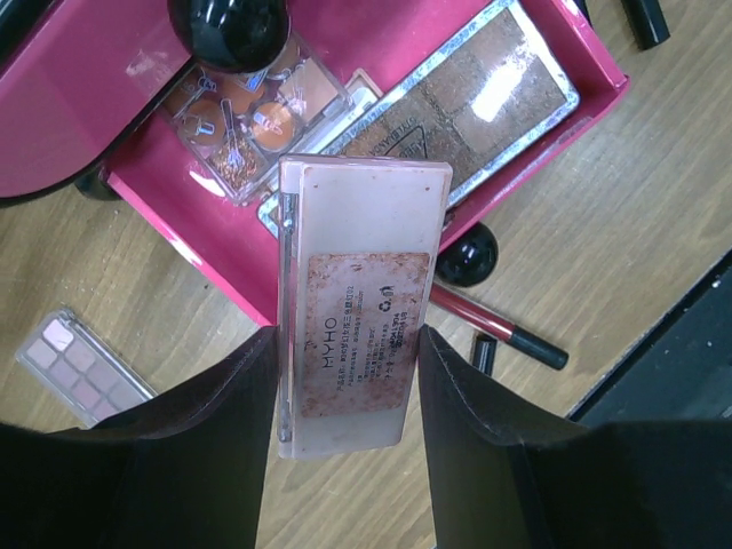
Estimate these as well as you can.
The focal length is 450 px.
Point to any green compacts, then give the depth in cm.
I'd need a view that shows the green compacts, and this one doesn't.
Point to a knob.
column 467, row 254
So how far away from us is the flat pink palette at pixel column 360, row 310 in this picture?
The distance between the lens and the flat pink palette at pixel column 360, row 310 is 13.3 centimetres.
